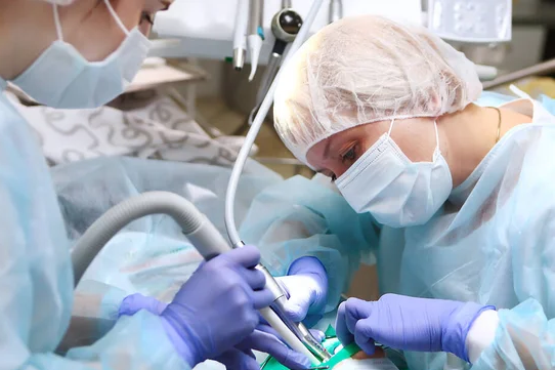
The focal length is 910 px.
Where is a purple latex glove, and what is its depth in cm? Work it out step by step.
Pixel: (409, 323)
Opposite edges: (337, 323), (493, 309)
Apparent size = √((493 − 337)² + (323 − 309)²) = 157 px
True size ≈ 18.4 cm
Distance = focal length × true size ÷ apparent size = 910 × 18.4 ÷ 157 = 106.6 cm
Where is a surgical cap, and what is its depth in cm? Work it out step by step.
Pixel: (368, 80)
Opposite edges: (275, 98), (468, 59)
Apparent size = √((468 − 275)² + (98 − 59)²) = 197 px
True size ≈ 24.7 cm
Distance = focal length × true size ÷ apparent size = 910 × 24.7 ÷ 197 = 114.1 cm
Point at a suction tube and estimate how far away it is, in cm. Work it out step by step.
Pixel: (187, 227)
Opposite edges: (105, 212), (310, 335)
Apparent size = √((310 − 105)² + (335 − 212)²) = 239 px
True size ≈ 25.3 cm
Distance = focal length × true size ÷ apparent size = 910 × 25.3 ÷ 239 = 96.3 cm
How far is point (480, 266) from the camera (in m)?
1.143
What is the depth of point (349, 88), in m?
1.125
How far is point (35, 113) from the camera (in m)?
1.601
